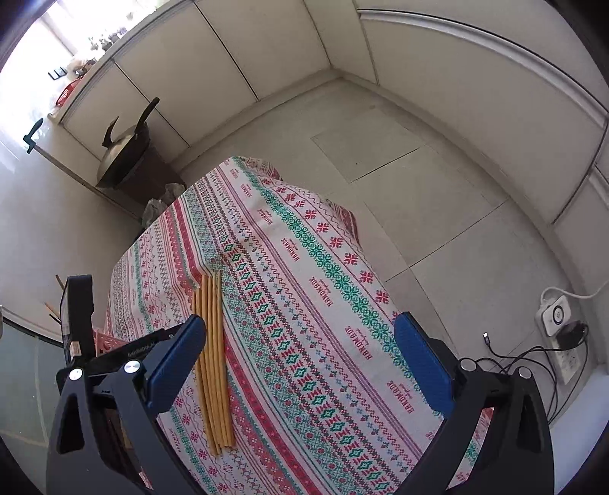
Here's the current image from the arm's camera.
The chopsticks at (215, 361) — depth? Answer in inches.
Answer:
Somewhere near 10.1 inches.
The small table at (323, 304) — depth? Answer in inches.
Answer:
Somewhere near 9.7 inches.
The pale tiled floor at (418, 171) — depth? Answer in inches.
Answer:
Somewhere near 22.6 inches.
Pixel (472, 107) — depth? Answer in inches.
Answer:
Somewhere near 14.1 inches.
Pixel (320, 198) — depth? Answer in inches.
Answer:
Somewhere near 12.8 inches.
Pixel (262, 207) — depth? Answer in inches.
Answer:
Somewhere near 13.5 inches.
